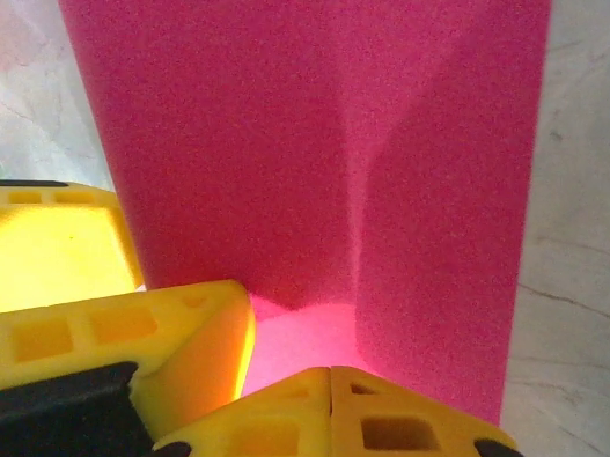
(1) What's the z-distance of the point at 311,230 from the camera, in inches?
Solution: 3.5in
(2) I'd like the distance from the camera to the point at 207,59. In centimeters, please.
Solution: 8.5cm
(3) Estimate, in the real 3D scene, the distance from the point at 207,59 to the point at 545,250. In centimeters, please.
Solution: 6.6cm
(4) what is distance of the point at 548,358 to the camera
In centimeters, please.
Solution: 6.7cm
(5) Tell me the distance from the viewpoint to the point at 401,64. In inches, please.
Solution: 2.5in
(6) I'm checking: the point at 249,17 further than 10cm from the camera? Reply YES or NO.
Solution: NO
